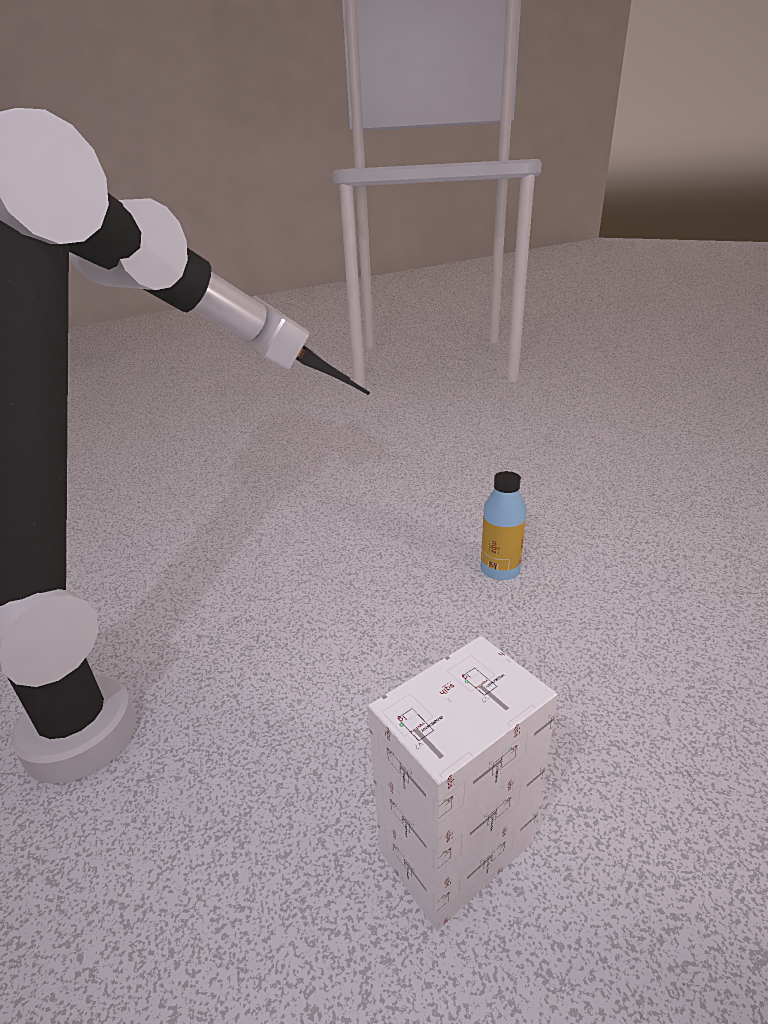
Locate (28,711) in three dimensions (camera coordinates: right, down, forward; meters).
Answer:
(-0.291, 0.163, 0.450)

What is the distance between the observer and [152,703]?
536 millimetres

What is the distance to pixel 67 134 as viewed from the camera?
33.9cm

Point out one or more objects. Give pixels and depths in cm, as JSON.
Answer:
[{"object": "box", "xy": [459, 773], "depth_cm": 29.0}]

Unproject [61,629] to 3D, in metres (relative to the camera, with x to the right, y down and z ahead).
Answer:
(-0.245, 0.089, 0.418)

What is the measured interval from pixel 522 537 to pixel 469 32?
135.5cm

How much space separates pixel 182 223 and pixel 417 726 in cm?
257.5

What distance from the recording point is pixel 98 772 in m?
0.474

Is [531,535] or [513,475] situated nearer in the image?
[513,475]

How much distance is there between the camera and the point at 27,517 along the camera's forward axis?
0.390m

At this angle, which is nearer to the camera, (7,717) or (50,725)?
(50,725)

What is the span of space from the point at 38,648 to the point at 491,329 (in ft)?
5.003

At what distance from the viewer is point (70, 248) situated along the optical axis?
412 millimetres

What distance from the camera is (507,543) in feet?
2.133

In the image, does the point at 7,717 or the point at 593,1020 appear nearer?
the point at 593,1020

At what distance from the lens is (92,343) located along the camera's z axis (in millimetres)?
1917

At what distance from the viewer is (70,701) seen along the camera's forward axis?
454 millimetres

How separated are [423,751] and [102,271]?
18.68 inches
